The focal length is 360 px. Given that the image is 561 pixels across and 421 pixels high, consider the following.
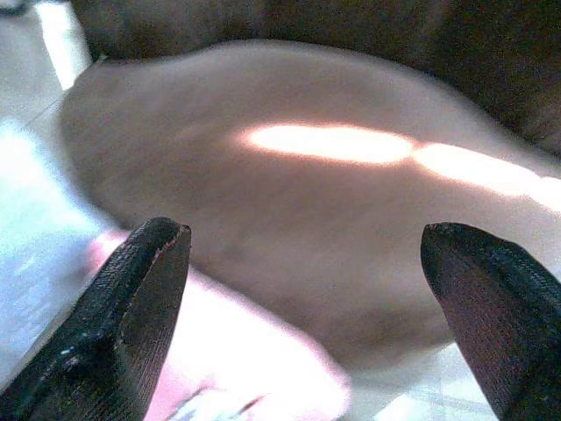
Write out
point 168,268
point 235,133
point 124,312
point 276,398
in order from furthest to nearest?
point 235,133
point 276,398
point 168,268
point 124,312

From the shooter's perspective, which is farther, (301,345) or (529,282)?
(301,345)

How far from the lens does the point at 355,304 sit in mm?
373

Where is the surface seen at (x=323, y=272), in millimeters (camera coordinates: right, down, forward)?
(44, 66, 360)

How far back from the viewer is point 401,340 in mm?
448

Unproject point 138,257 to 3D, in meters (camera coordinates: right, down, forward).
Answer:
(-0.029, 0.010, 0.072)

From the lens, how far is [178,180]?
1.253 ft

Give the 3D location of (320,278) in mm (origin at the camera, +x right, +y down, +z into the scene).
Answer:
(42, 72, 361)

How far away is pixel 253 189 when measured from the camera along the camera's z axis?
0.376 metres

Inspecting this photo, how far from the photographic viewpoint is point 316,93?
0.491 m

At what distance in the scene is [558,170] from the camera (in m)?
0.491

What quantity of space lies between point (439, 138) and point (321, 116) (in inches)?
6.24

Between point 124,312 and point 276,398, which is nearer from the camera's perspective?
point 124,312

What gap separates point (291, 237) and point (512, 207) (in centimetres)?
26.8

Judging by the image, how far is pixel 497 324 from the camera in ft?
0.227

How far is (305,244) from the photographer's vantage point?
360mm

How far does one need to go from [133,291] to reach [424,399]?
708mm

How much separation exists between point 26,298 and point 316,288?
301 millimetres

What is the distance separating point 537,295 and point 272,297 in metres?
0.333

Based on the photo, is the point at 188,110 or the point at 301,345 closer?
the point at 301,345

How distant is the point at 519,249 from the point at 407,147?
0.382m

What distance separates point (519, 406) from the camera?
0.213 feet

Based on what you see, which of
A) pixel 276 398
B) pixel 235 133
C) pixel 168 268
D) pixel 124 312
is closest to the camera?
pixel 124 312
